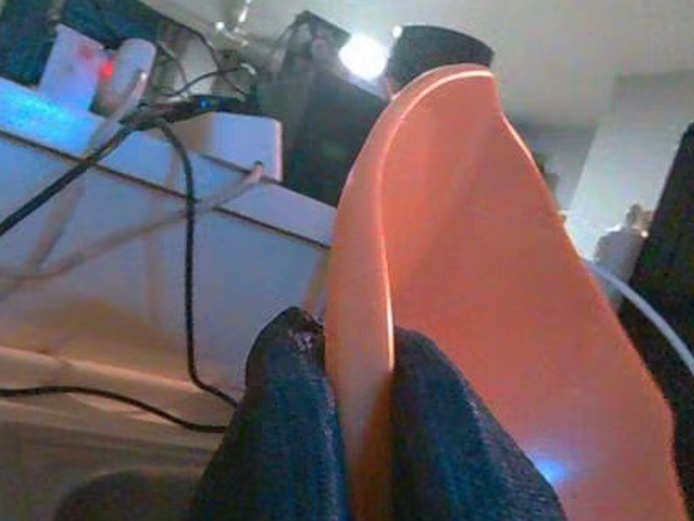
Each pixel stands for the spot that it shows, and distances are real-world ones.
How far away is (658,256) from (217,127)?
454mm

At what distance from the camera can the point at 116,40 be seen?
548 millimetres

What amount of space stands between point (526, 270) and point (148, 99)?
0.42 meters

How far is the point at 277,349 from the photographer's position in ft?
0.26

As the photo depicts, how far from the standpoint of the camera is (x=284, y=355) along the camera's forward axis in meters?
0.08

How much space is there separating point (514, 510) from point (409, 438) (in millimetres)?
13

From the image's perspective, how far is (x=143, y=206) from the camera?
539 mm

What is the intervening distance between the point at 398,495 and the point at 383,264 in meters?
0.03

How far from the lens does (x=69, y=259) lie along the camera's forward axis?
0.52 metres

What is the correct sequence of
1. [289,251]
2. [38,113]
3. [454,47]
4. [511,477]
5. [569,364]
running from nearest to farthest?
[511,477] → [569,364] → [38,113] → [289,251] → [454,47]

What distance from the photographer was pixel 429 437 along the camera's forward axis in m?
0.07

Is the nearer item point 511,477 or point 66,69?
point 511,477

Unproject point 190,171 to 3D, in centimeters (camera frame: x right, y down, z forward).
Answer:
(-12.5, -7.0, 50.6)

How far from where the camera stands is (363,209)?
9.7 centimetres

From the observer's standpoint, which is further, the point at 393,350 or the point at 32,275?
the point at 32,275

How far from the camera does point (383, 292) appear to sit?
8.7cm

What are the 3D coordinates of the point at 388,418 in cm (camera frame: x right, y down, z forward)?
(0.5, 1.9, 7.5)

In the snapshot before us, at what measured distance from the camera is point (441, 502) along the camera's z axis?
0.06m

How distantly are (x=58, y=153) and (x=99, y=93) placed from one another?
0.07 meters

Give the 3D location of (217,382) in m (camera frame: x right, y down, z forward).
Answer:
(-0.126, 0.119, 0.604)

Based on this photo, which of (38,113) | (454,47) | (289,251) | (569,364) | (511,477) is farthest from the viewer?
(454,47)

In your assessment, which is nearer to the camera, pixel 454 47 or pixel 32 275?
pixel 32 275
